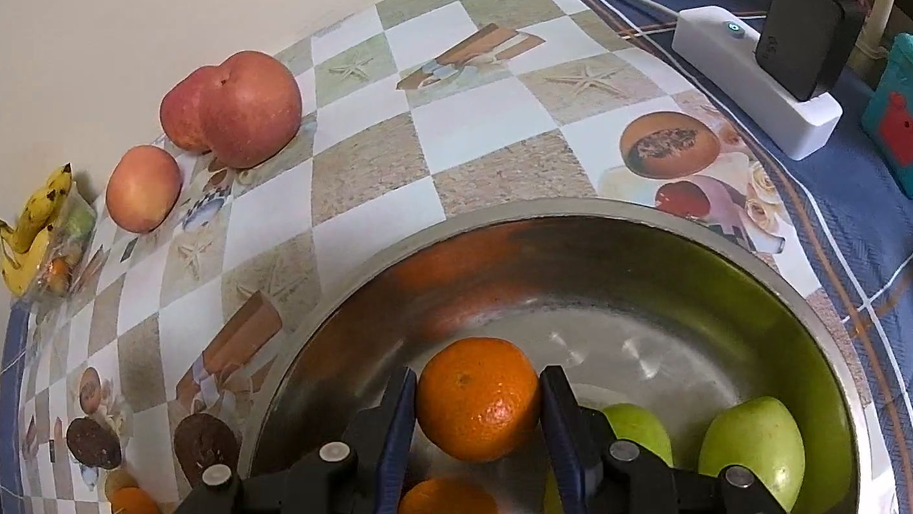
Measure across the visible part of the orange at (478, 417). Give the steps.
Actual size ≈ 3.9 cm
Edges: (478, 336), (478, 463)
Size in pixels = 463 − 336 = 127 px
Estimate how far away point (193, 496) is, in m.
0.057
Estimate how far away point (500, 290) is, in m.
0.153
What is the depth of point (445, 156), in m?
0.189
